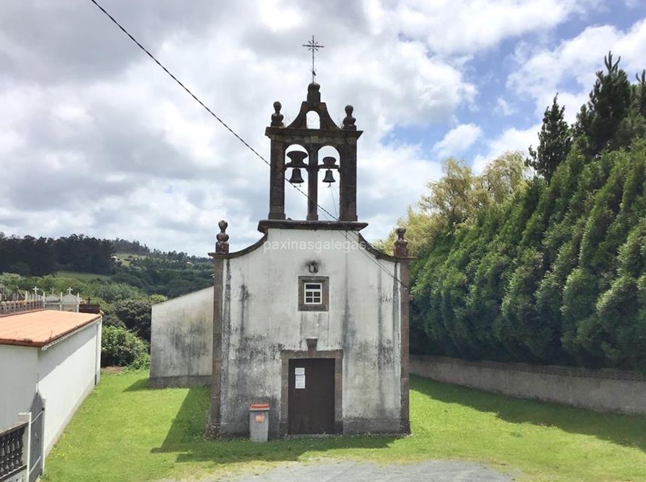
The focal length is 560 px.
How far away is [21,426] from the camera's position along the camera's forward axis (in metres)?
9.17

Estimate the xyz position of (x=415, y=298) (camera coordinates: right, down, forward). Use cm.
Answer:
(465, 290, 2784)

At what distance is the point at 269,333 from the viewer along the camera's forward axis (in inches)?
567

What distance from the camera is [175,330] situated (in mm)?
24473

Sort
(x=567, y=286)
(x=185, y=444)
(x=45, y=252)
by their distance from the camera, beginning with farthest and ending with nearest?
1. (x=45, y=252)
2. (x=567, y=286)
3. (x=185, y=444)

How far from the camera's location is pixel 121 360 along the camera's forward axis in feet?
104

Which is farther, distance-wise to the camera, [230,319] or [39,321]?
[39,321]

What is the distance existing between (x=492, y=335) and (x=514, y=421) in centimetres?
451

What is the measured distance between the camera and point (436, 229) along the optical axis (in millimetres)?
39200

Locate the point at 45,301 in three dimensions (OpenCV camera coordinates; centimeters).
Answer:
(-1438, 316, 2894)

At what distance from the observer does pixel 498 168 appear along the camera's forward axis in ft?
129

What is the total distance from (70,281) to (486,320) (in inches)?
2085

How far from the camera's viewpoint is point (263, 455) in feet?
41.1

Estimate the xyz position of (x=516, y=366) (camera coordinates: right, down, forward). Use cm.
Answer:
(744, 483, 2133)

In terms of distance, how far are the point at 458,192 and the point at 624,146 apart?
16.9 metres

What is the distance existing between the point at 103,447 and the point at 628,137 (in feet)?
75.4

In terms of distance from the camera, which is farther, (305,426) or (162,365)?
(162,365)

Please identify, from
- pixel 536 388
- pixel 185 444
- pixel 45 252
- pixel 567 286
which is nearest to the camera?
pixel 185 444

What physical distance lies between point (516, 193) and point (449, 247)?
5.83 meters

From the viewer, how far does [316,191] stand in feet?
50.4

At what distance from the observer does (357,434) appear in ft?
47.3

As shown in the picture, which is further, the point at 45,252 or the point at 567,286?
the point at 45,252

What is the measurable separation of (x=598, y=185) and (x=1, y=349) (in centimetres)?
1791
